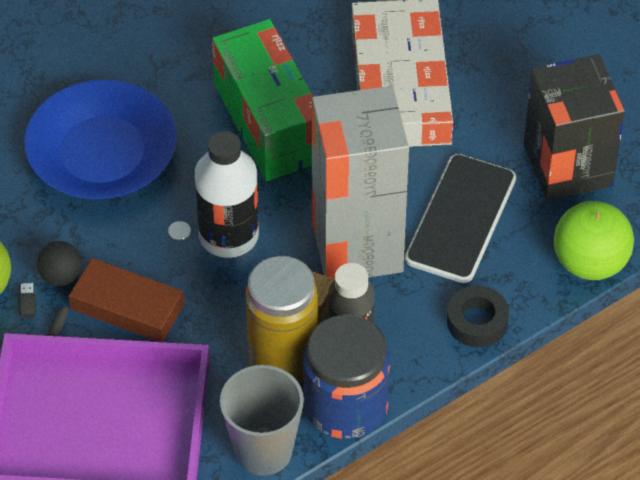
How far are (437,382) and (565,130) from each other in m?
0.267

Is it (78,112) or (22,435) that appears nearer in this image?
(22,435)

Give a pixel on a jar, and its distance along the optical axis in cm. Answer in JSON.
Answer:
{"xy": [280, 313], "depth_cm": 222.3}

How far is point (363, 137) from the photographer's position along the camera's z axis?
88.57 inches

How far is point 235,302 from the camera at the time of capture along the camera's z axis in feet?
7.812

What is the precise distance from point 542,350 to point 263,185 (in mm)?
882

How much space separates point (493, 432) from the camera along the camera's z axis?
10.427ft

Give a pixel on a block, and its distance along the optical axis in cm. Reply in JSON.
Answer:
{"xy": [126, 300], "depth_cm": 235.3}

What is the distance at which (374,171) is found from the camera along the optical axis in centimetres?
226.4

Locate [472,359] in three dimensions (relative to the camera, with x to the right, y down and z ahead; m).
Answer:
(0.142, 0.111, 2.343)

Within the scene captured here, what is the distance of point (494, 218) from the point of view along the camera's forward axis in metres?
2.429

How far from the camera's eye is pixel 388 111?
2267 millimetres

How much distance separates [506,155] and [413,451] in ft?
2.510

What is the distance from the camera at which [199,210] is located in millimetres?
2377

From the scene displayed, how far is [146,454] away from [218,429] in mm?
71

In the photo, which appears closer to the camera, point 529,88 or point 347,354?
point 347,354

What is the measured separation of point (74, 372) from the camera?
7.649ft

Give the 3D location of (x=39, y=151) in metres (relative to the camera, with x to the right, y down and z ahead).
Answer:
(-0.275, -0.087, 2.469)
